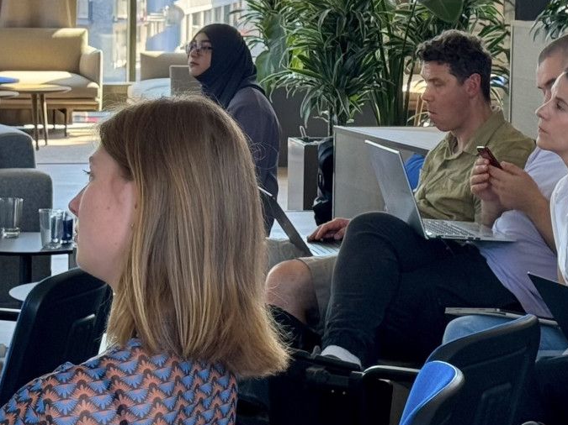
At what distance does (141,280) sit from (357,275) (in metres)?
2.11

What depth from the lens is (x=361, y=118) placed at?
30.1 ft

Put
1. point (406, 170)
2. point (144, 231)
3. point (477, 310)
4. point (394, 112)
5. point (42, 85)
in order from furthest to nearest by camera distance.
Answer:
point (42, 85) → point (394, 112) → point (406, 170) → point (477, 310) → point (144, 231)

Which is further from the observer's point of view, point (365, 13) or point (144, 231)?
point (365, 13)

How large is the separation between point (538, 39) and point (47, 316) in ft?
10.2

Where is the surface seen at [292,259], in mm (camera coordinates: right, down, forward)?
(25, 137, 4520)

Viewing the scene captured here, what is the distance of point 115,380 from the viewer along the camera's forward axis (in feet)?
6.10

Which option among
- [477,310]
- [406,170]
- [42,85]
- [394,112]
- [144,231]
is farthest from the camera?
[42,85]

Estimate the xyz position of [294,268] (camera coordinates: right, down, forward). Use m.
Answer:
(0.03, 0.16, 4.41)

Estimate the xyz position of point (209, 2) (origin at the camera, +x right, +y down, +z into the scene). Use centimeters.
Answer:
(-60, -169, 1242)

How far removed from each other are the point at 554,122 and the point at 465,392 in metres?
1.14

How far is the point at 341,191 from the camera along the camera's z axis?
6200mm

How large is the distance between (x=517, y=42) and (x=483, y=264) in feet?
6.50

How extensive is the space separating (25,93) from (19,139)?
4996mm

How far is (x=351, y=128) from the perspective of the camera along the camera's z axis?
6123mm

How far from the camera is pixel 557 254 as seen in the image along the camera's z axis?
12.6 ft

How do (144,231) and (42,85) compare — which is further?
(42,85)

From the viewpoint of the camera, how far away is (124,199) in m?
1.91

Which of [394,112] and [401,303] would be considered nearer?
[401,303]

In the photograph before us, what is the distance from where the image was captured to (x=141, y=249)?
6.20 ft

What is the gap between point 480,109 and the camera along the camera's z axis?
14.4 feet

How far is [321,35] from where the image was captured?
329 inches

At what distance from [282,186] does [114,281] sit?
759 centimetres
